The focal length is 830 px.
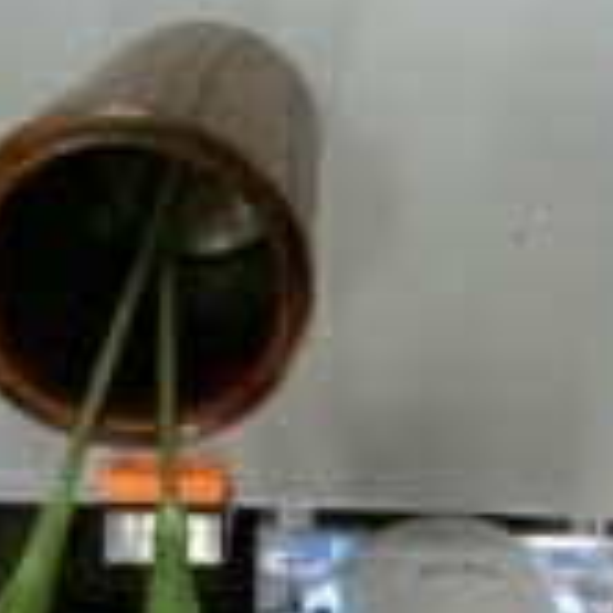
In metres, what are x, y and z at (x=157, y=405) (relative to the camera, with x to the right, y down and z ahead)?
(-0.040, 0.027, 0.228)

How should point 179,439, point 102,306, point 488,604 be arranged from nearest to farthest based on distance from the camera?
point 179,439
point 102,306
point 488,604

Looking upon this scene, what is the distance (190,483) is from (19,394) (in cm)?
18.9

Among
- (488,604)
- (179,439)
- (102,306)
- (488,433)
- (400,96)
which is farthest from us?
(488,604)

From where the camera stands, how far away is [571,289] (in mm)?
360

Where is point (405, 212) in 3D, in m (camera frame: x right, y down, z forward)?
(0.041, -0.039, 0.349)

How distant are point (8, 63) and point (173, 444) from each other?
193 mm

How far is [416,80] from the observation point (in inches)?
12.87

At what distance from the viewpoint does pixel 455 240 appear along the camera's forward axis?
1.157 feet

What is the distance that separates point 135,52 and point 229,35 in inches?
1.59

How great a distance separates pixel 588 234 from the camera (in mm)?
349

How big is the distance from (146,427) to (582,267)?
0.214 m

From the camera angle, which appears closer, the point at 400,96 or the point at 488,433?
the point at 400,96

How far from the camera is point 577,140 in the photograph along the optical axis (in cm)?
33.3

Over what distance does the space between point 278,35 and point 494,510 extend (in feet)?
0.807

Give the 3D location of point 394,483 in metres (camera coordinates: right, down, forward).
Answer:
(0.043, 0.087, 0.406)

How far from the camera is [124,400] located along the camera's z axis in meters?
0.230

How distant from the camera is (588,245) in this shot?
13.82 inches

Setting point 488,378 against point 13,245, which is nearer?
point 13,245

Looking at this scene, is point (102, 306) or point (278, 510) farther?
point (278, 510)

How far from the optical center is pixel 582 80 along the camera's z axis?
32.4 centimetres

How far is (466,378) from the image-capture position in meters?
0.380

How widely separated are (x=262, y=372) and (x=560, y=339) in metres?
0.201
